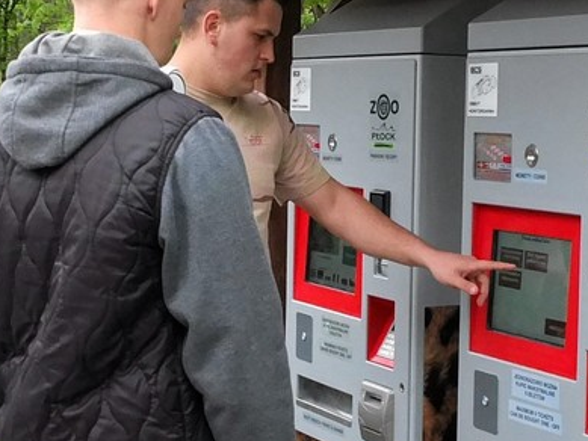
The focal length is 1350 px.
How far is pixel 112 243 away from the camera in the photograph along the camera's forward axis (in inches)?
83.1

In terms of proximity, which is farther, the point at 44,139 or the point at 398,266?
the point at 398,266

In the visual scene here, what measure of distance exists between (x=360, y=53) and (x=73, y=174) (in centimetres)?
212

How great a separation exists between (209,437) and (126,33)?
0.69 metres

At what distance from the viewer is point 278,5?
361 centimetres

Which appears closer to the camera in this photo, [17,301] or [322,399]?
[17,301]

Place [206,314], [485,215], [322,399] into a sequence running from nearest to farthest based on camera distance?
[206,314]
[485,215]
[322,399]

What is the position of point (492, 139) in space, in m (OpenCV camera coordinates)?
(0.52, -0.21, 3.48)

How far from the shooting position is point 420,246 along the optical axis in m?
3.53

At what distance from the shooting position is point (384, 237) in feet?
11.9

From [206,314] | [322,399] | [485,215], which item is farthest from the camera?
[322,399]

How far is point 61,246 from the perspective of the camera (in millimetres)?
2165

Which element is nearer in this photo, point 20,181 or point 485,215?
point 20,181

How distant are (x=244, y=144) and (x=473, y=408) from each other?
94 centimetres

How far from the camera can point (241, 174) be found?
216cm

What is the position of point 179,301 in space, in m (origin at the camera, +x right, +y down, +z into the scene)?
(-0.17, 0.12, 2.09)

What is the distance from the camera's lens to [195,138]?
2.12 metres

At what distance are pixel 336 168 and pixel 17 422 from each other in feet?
7.10

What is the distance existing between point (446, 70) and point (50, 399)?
2033 millimetres

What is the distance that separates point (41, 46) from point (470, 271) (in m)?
1.45

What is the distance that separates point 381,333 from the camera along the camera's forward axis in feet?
13.6

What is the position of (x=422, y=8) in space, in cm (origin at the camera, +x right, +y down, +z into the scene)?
(39, -64, 403)

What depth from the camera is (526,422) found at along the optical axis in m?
3.36
